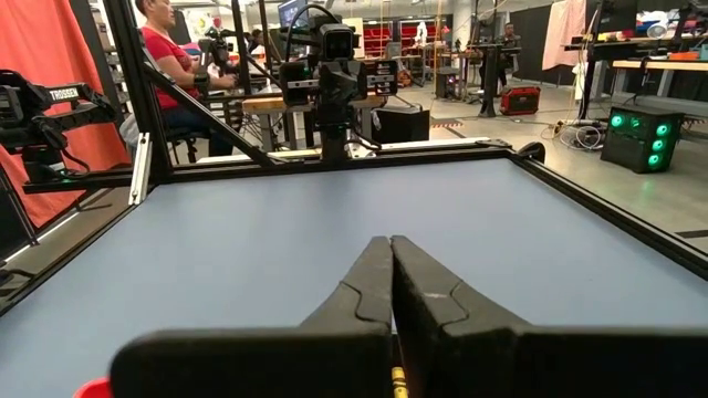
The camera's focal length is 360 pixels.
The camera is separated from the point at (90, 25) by 3.140 m.
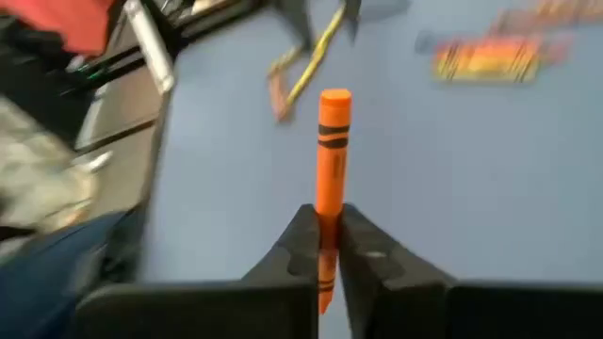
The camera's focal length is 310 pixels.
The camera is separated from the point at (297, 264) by 0.064 m.
